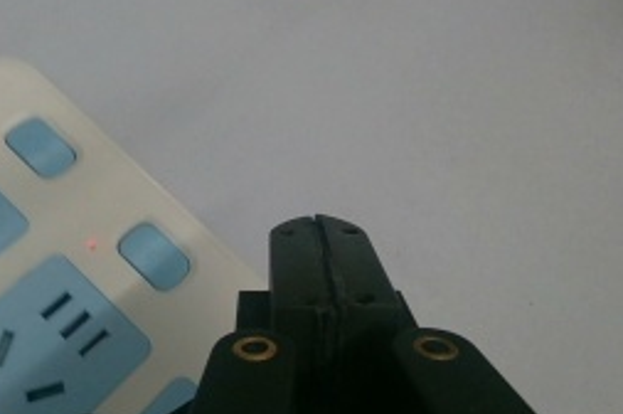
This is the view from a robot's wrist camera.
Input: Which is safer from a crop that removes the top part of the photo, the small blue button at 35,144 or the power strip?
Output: The power strip
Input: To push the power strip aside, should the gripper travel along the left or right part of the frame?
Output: Left
